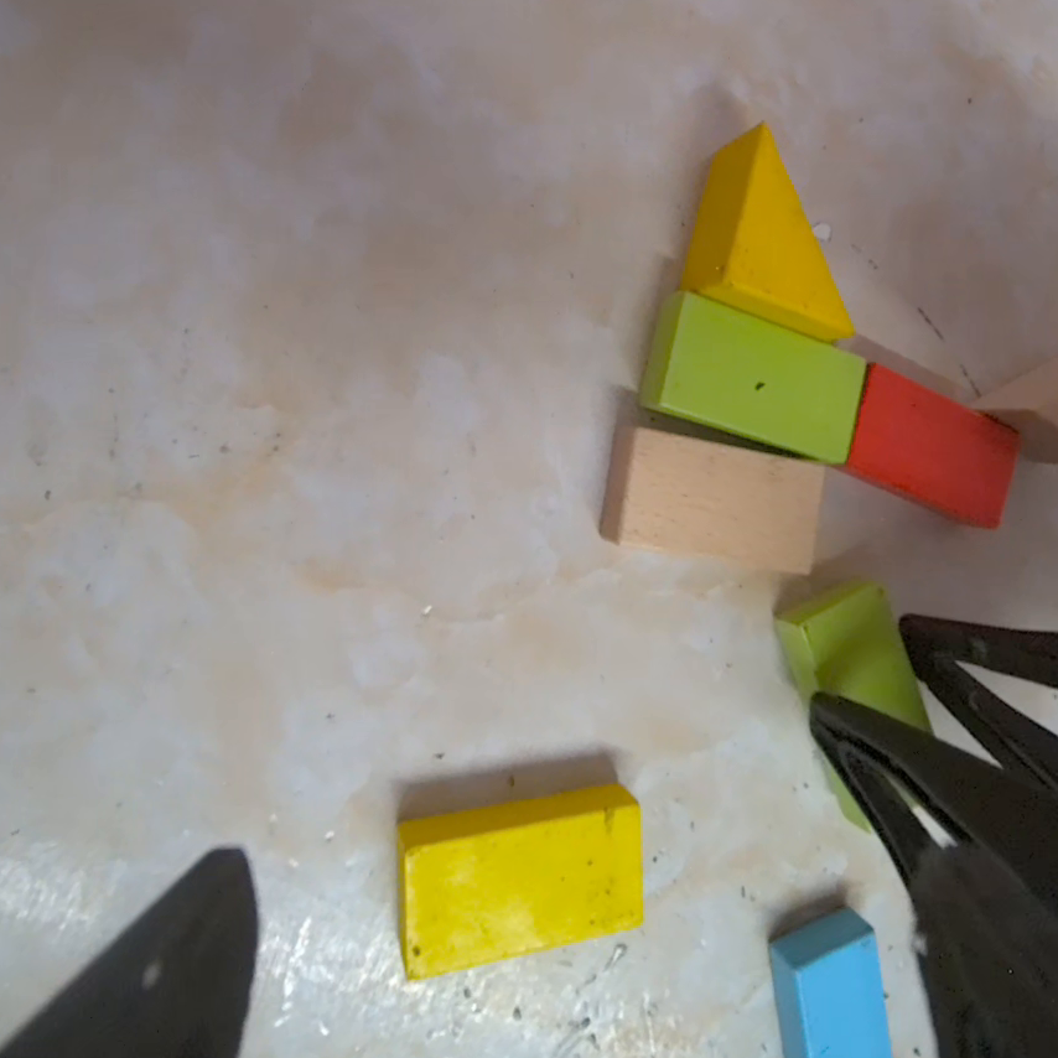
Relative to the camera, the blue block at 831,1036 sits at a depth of 235 millimeters.
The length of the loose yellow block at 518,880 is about 60 millimeters.
